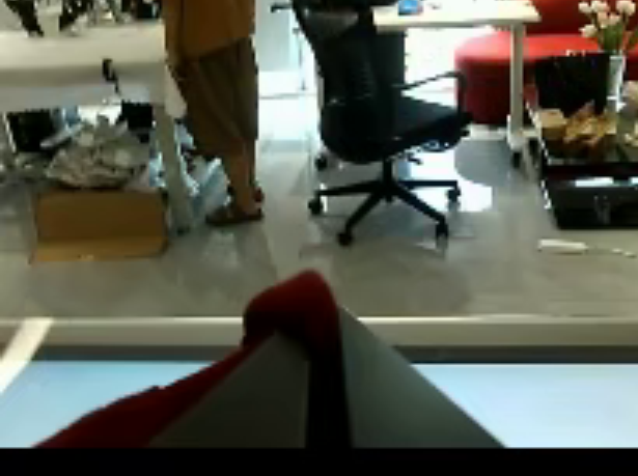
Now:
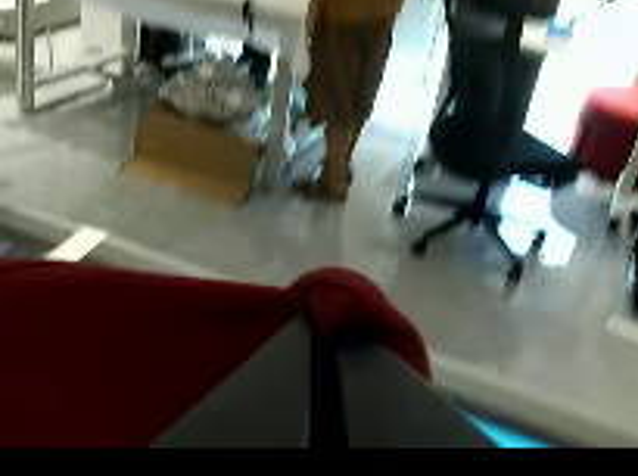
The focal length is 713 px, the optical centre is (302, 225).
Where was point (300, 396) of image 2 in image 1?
on the gripper
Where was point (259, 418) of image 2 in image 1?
on the gripper
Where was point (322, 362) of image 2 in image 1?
on the gripper
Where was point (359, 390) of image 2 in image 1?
on the gripper
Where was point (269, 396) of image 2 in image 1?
on the gripper
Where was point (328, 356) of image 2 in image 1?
on the gripper
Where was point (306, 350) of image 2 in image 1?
on the gripper
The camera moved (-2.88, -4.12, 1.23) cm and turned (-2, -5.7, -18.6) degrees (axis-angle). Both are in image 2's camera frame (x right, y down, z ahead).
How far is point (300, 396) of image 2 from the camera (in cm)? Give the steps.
Same point in image 1: it moves with the camera, so can't triangulate
Depth by eye ≈ 12.0 cm
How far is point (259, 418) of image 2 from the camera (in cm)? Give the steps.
Same point in image 1: it moves with the camera, so can't triangulate
Depth by eye ≈ 11.0 cm
